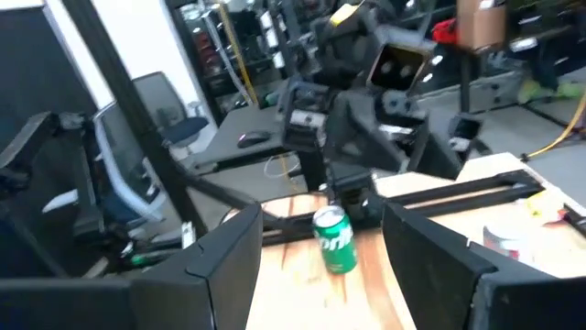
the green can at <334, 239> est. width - 63mm
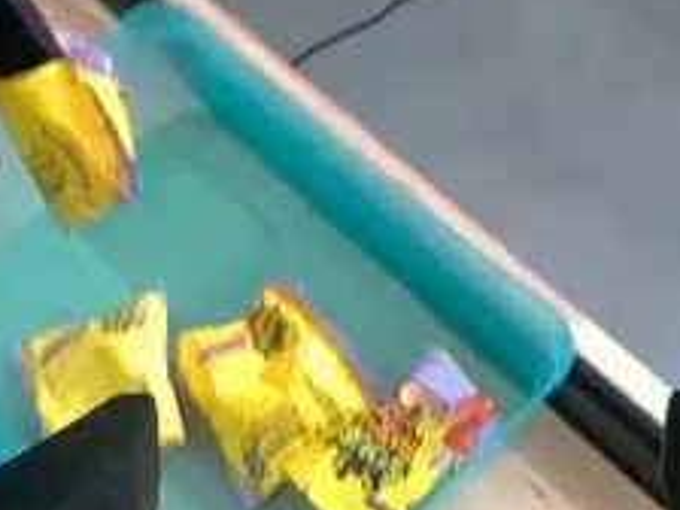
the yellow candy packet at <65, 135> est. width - 36mm
